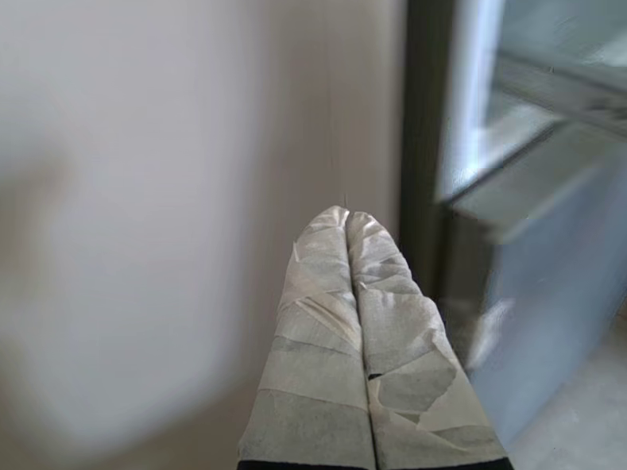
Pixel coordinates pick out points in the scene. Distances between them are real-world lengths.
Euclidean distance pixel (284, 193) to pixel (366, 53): 4.0 in
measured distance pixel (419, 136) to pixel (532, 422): 35.7 in
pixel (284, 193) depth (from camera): 13.4 in
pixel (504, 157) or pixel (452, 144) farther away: Pixel (504, 157)
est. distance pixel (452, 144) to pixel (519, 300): 8.2 in
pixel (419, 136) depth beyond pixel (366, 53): 3.5 in
